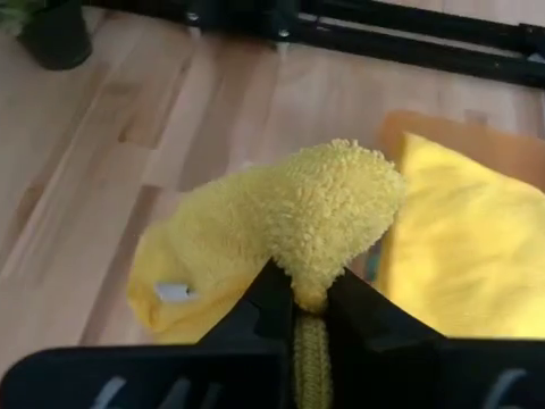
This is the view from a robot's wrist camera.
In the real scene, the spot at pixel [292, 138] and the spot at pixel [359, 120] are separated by 0.072 meters, point to point.
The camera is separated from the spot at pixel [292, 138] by 0.364 meters.
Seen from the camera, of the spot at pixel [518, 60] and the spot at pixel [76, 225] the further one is the spot at pixel [518, 60].
